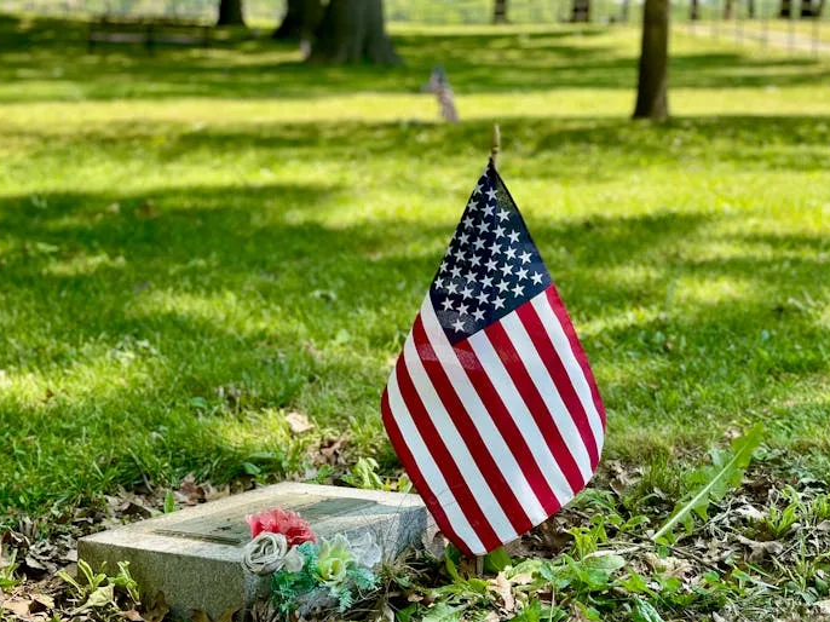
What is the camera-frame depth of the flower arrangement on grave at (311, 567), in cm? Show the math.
Edge pixels: (244, 565), (373, 566)
Real size across the line of sight ≈ 35.8 cm
Apparent size = √((373 − 244)² + (566 − 565)²) = 129 px
Focal length ≈ 1250 px
Distance from the camera = focal length × real size / apparent size = 1250 × 35.8 / 129 = 346.9 cm
